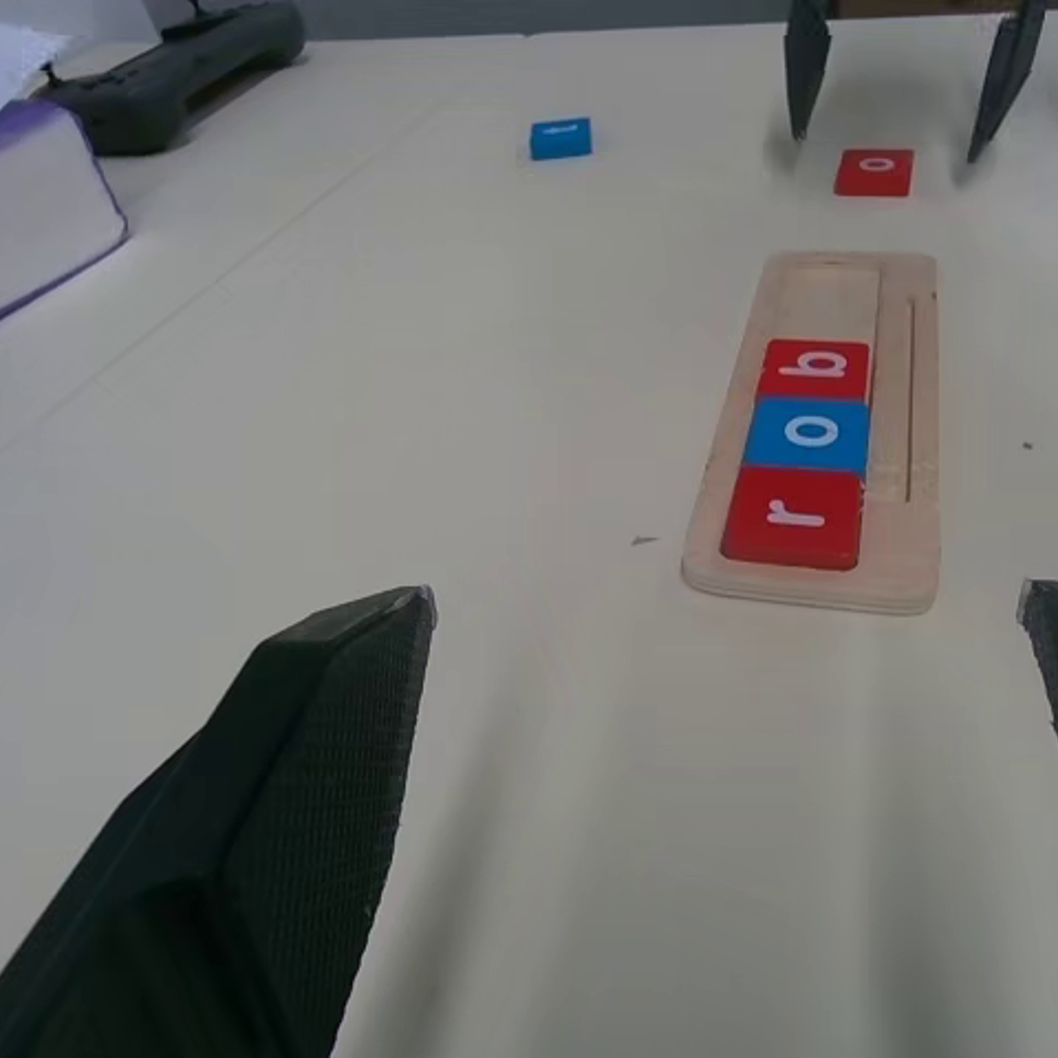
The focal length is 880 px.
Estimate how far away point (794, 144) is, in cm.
46.5
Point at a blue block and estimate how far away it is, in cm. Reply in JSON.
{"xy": [816, 435], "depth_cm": 27.3}
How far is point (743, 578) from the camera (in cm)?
24.3
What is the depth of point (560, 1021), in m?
0.165
